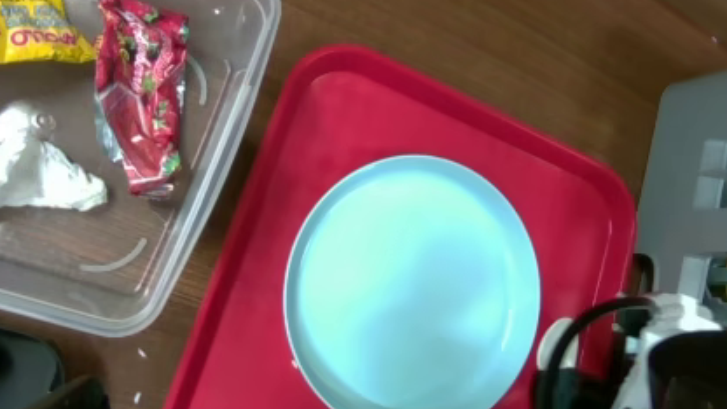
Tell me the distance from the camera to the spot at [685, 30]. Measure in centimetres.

51.3 cm.

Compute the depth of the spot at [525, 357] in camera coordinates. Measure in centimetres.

39.3 cm.

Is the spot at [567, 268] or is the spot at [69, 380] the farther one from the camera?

The spot at [567, 268].

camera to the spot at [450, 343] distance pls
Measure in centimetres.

39.5 cm.

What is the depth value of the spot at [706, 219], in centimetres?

40.3 cm.

